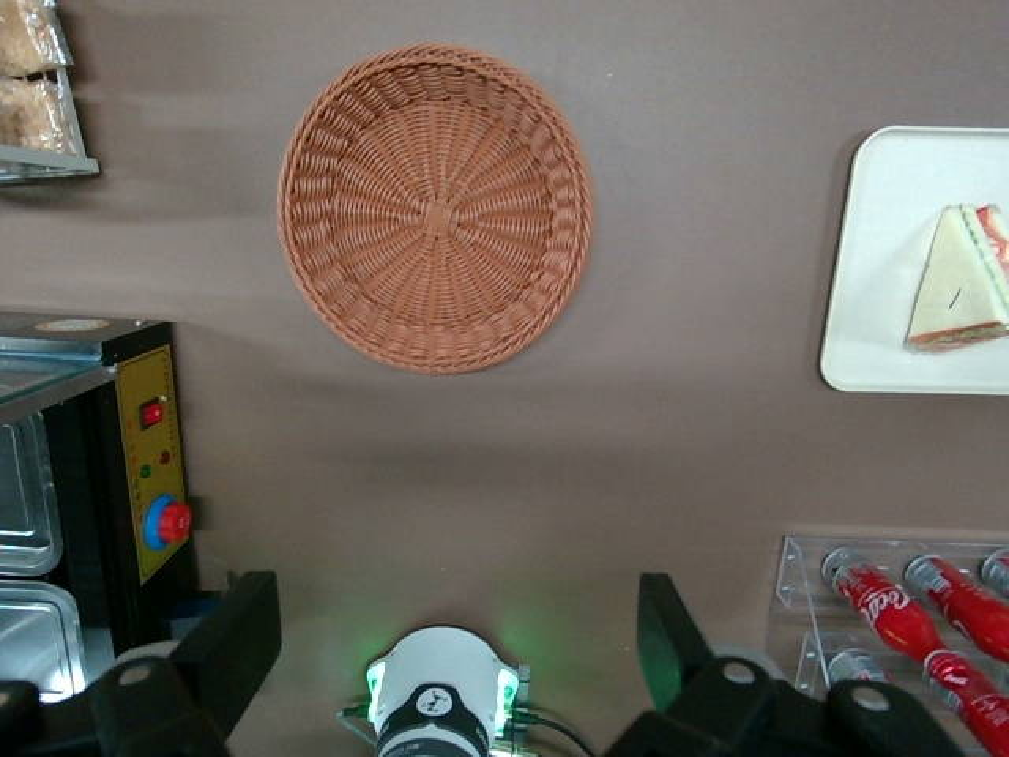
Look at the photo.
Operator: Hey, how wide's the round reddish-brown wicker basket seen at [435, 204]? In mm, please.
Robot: My estimate is 287 millimeters.
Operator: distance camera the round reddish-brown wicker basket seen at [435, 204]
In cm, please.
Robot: Maybe 60.1 centimeters.
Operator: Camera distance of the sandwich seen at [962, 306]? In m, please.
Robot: Approximately 0.589 meters.
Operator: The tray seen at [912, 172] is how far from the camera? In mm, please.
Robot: The depth is 600 millimeters.
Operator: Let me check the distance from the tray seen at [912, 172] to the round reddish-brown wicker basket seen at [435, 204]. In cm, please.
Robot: Estimated: 47.1 centimeters.
